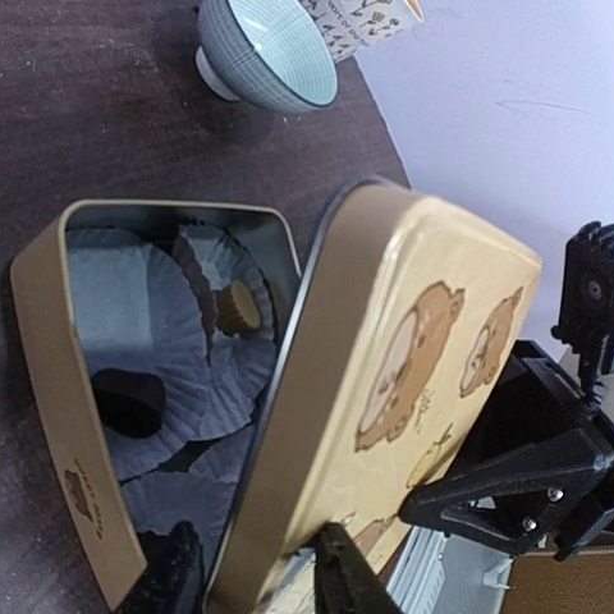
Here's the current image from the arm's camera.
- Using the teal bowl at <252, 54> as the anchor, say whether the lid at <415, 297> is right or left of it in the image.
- right
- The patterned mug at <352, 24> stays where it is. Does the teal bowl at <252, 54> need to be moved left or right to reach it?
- right
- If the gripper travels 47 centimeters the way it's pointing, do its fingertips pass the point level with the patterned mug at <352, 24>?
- yes
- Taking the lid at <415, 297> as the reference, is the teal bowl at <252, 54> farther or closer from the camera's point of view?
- farther
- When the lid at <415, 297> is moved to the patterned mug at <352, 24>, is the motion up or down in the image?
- up
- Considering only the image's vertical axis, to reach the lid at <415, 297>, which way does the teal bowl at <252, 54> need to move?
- down
